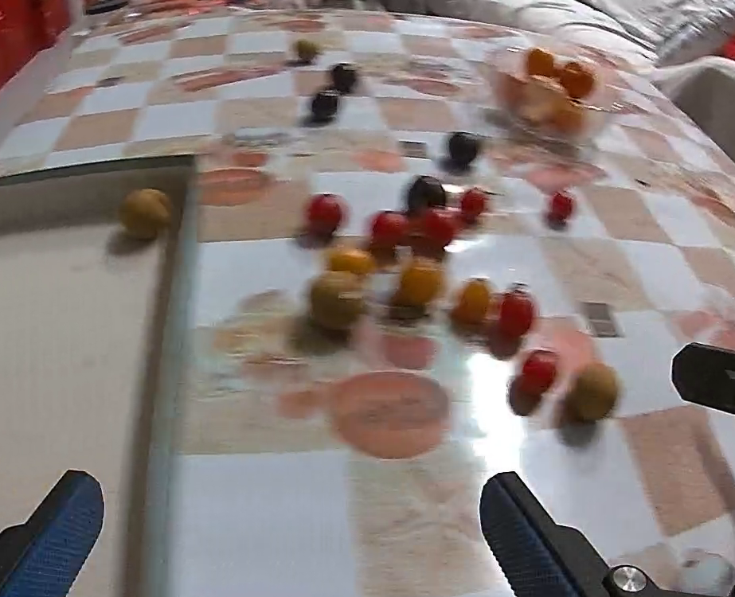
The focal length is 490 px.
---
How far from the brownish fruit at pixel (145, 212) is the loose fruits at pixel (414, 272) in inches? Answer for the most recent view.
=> 5.5 in
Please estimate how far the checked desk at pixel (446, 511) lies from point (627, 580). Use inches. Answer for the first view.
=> 4.2 in
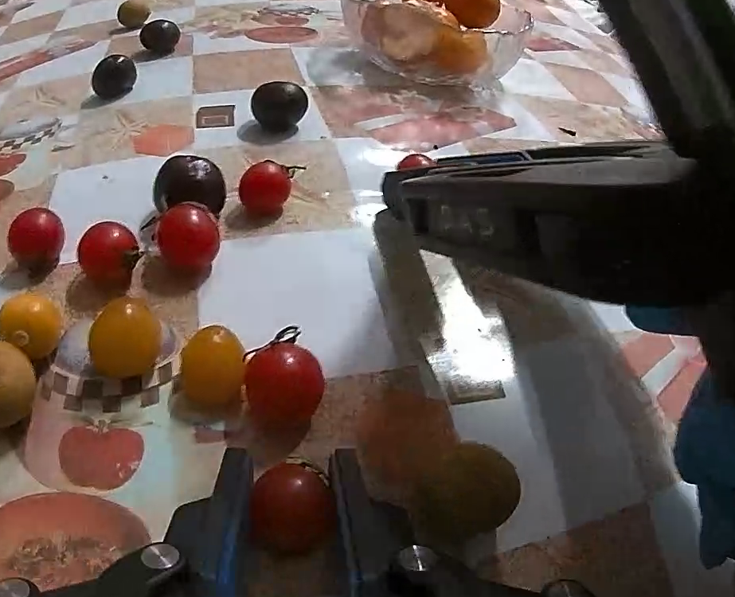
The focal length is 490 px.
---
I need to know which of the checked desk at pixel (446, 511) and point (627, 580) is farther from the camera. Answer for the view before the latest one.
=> The checked desk at pixel (446, 511)
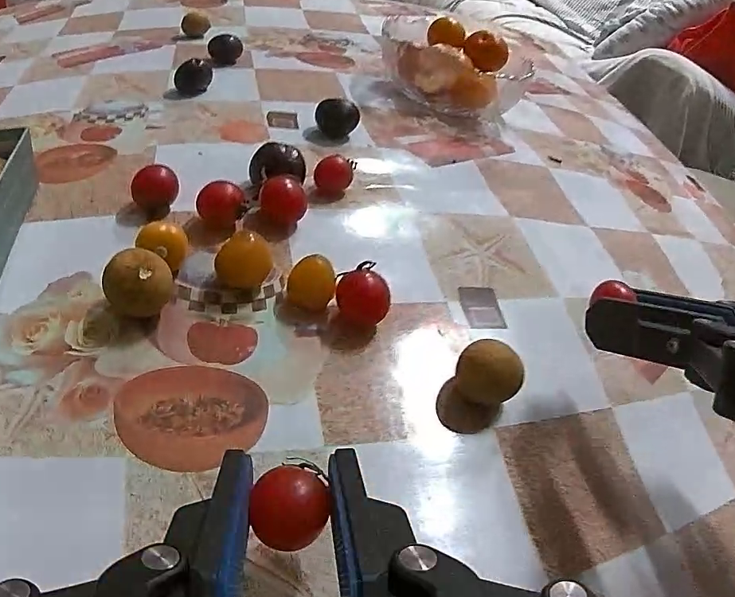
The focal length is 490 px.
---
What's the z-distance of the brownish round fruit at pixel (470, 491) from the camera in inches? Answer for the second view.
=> 4.2 in
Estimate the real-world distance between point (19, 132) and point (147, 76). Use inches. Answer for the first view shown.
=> 5.4 in
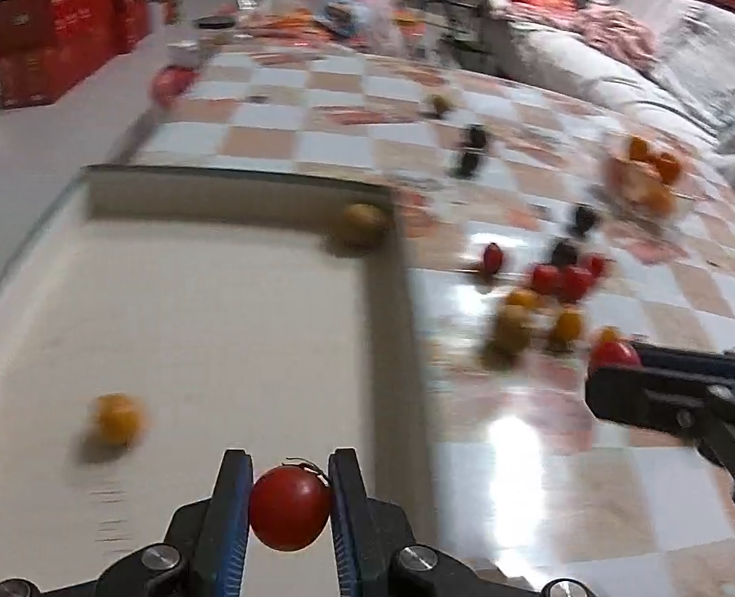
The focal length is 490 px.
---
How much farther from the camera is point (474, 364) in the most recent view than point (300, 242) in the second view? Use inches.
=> 3.0 in
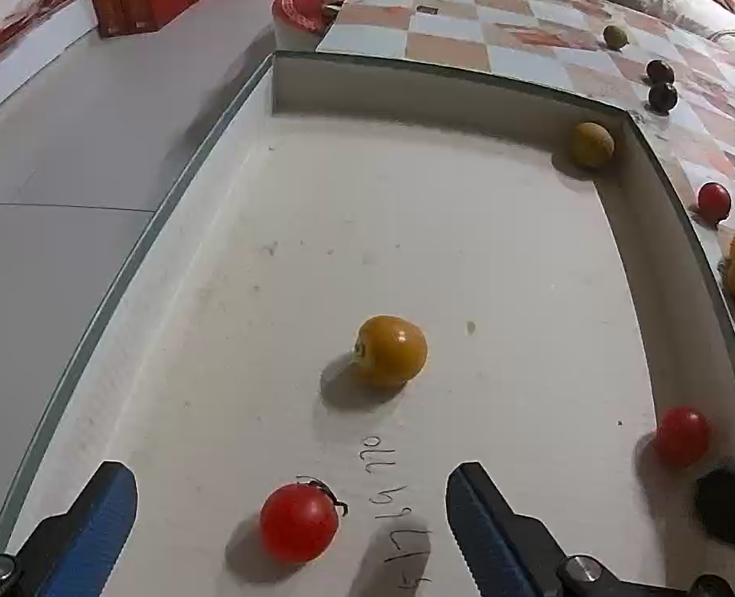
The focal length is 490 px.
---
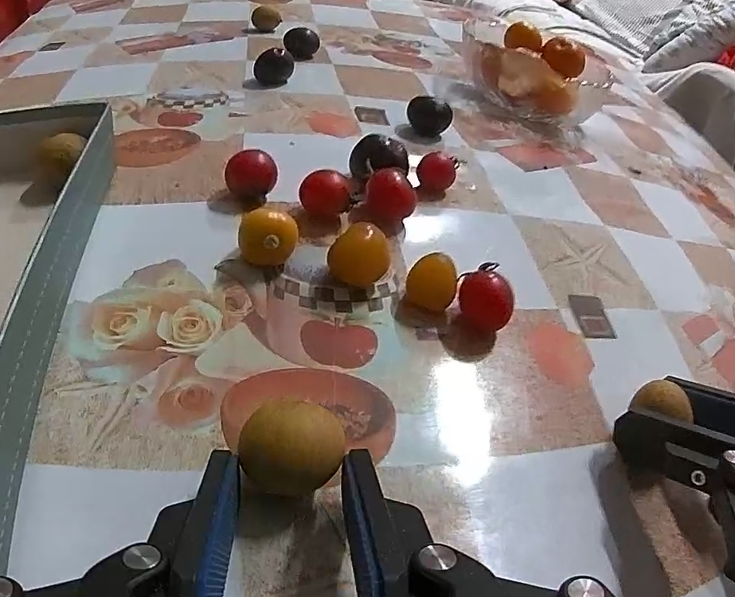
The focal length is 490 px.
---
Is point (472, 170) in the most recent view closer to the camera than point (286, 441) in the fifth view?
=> No
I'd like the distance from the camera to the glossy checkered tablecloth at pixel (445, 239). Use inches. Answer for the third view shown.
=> 9.6 in
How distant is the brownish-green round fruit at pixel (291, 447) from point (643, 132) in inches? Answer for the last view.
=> 18.0 in
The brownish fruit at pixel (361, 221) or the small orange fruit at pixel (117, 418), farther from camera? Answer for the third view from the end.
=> The brownish fruit
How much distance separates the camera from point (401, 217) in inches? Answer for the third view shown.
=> 9.8 in
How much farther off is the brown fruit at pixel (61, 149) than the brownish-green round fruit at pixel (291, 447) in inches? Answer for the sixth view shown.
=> 2.7 in
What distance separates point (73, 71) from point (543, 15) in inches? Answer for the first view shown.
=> 54.0 in
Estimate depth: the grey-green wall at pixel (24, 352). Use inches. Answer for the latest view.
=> 4.2 in
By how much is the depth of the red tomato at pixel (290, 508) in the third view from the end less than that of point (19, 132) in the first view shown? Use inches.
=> 9.1 in
